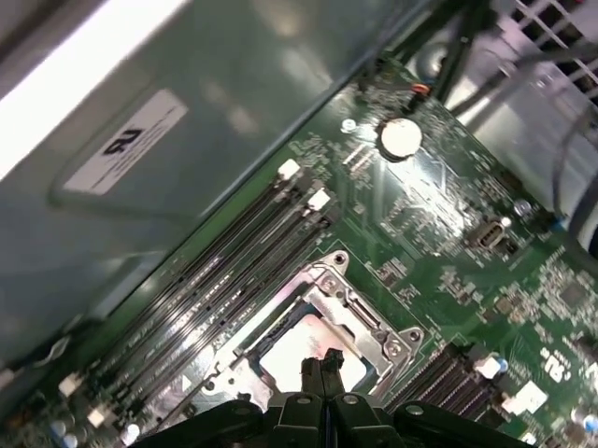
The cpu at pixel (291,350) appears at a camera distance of 0.184 m.
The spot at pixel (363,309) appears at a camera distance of 0.188 m.
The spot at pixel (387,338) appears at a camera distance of 0.187 m.
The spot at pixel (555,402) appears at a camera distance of 0.193 m.
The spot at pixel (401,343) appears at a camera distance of 0.188 m.
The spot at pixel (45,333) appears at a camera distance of 0.157 m.
